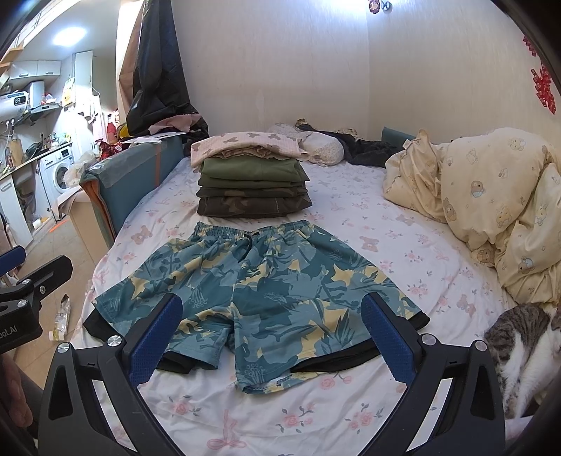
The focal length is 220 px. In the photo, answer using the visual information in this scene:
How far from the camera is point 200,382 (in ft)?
0.76

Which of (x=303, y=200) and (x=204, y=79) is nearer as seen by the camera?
(x=303, y=200)

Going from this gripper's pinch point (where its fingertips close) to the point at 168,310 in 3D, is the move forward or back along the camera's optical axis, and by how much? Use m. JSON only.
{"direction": "back", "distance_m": 0.035}

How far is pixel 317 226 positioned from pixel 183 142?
1.13 metres

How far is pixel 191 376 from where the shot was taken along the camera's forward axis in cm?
23.8

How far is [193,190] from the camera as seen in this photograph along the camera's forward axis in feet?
2.57

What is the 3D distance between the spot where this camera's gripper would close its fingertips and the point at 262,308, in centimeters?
22.0

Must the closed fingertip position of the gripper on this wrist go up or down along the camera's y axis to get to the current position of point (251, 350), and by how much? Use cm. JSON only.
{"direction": "down", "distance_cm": 13.2}

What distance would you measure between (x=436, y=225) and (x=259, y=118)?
141.7cm

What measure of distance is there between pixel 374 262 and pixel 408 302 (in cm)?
13.8

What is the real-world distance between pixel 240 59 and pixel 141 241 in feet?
4.88

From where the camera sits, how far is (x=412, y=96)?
1023 millimetres

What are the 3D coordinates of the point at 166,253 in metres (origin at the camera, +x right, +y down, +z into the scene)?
(-0.238, 0.046, 0.444)

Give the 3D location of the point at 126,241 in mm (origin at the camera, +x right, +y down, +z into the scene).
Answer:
(-398, 23, 493)

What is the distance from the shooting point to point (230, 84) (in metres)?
1.31

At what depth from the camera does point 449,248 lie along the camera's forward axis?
1.521ft

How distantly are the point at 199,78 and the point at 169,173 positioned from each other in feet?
2.87

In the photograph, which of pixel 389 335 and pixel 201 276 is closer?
pixel 389 335

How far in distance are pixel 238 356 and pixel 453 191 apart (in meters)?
0.70

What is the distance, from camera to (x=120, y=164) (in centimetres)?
51.1

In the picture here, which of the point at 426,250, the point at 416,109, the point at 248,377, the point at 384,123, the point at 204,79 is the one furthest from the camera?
the point at 384,123

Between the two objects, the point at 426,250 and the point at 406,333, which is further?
the point at 426,250

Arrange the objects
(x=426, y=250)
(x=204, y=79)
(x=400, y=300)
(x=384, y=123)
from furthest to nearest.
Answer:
1. (x=384, y=123)
2. (x=204, y=79)
3. (x=426, y=250)
4. (x=400, y=300)

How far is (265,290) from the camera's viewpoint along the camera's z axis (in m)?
0.37

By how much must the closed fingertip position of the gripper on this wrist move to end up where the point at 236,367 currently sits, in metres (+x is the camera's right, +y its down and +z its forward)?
(-0.050, 0.145, 0.120)

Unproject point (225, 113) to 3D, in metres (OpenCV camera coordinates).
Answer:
(-0.354, -0.910, 1.430)

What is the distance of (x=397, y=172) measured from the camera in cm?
73.2
